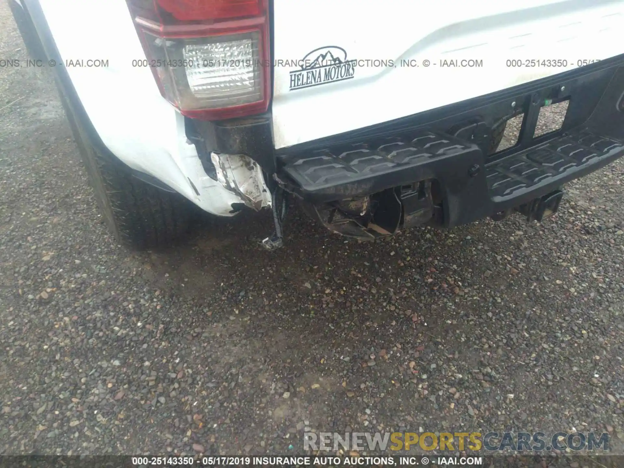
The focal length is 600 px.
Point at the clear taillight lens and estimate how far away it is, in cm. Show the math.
Location: (209, 70)
Endpoints: (151, 63), (263, 75)
Apparent size = sqrt((263 - 151)^2 + (75 - 63)^2) = 113 px
True size: about 17.9 cm
Depth = focal length * true size / apparent size = 600 * 17.9 / 113 = 95.0 cm
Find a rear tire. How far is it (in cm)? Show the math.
Location: (130, 196)
Endpoints: (58, 86), (171, 242)
Apparent size = sqrt((171 - 58)^2 + (242 - 86)^2) = 193 px
True size: about 48.9 cm
Depth = focal length * true size / apparent size = 600 * 48.9 / 193 = 152.0 cm
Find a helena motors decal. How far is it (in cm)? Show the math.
Location: (322, 68)
Endpoints: (290, 78), (356, 60)
Apparent size = sqrt((356 - 290)^2 + (78 - 60)^2) = 68 px
True size: about 11.7 cm
Depth = focal length * true size / apparent size = 600 * 11.7 / 68 = 103.2 cm
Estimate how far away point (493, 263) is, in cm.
160.9
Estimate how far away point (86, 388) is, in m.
1.302
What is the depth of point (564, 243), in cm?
167.2
